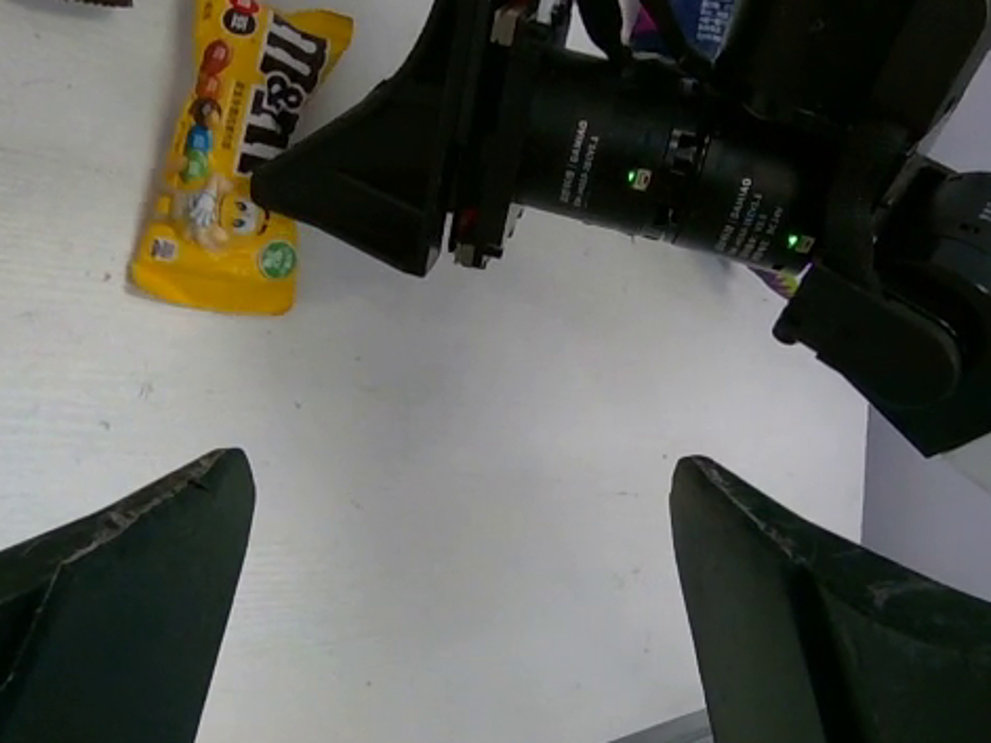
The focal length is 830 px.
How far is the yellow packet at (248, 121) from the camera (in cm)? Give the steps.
Physical span ~ 11.9 cm
Edge pixels: (206, 307), (274, 10)
Span in the image = sqrt((274 - 206)**2 + (307 - 10)**2) = 305 px
Distance = focal length * physical span / span in the image = 830 * 11.9 / 305 = 32.4 cm
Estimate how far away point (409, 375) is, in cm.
40.4
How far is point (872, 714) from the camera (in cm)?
7.0
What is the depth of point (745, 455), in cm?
61.4
